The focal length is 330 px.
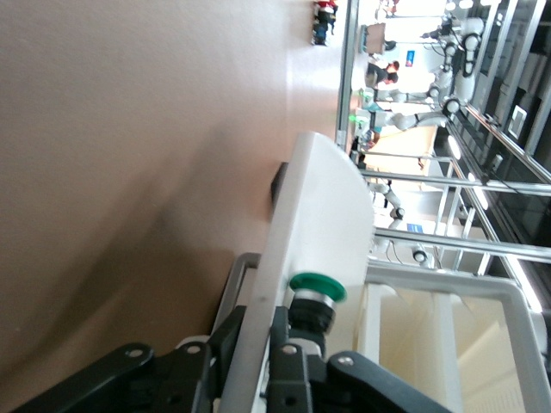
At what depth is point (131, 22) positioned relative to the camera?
176mm

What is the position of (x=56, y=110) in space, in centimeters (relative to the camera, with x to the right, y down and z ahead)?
(-9.4, -4.2, 14.0)

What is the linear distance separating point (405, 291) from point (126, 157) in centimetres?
30.2

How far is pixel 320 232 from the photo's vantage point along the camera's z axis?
23.9cm

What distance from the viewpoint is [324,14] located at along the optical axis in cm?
64.8

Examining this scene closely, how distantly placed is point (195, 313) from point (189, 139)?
0.498ft

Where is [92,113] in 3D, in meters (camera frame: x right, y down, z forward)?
(-0.089, -0.047, 0.159)

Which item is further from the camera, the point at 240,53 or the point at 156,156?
the point at 240,53

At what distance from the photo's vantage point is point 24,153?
0.13 m

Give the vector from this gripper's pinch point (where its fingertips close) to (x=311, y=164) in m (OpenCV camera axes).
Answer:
(0.030, -0.090, 0.040)

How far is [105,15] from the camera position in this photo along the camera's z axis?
0.521 feet

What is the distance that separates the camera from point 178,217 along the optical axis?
24.8 centimetres

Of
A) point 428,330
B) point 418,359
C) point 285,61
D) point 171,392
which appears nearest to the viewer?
point 171,392

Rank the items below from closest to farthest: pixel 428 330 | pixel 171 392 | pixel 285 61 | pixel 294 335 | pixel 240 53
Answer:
pixel 171 392
pixel 294 335
pixel 240 53
pixel 428 330
pixel 285 61

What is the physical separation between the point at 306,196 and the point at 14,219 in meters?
0.15

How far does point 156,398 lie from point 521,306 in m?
0.35

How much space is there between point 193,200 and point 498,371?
33.4 centimetres

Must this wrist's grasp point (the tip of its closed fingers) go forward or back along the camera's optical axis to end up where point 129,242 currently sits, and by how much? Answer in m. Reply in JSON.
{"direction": "forward", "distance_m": 0.032}

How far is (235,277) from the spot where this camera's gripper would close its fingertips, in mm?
200

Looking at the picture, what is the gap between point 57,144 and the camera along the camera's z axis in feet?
0.47

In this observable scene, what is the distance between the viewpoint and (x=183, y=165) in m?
0.25

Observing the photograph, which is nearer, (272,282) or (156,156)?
(272,282)

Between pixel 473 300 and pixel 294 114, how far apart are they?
1.312 feet

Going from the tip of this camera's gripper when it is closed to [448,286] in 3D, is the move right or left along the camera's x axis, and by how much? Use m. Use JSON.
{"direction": "right", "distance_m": 0.182}

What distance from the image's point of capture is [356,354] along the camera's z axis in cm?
11.3

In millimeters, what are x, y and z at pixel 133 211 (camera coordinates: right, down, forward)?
(-86, 1, 197)
